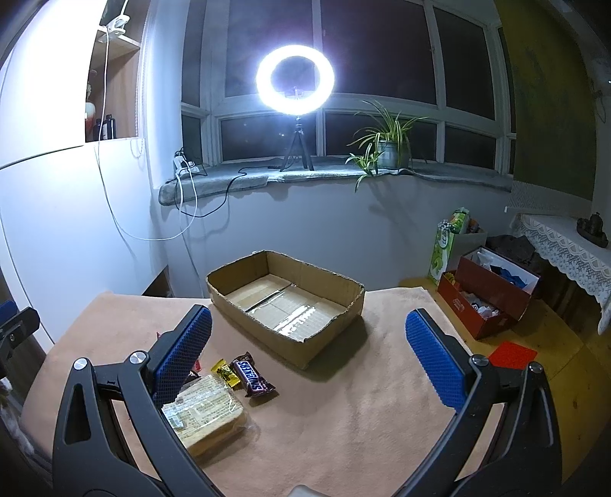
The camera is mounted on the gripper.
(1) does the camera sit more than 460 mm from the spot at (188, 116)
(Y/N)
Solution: Y
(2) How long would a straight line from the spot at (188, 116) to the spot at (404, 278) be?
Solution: roughly 1399 mm
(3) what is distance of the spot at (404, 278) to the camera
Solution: roughly 932 mm
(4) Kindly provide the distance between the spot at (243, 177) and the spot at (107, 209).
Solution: roughly 460 mm
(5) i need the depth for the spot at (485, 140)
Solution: roughly 1396 mm
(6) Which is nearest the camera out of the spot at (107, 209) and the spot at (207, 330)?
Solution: the spot at (207, 330)
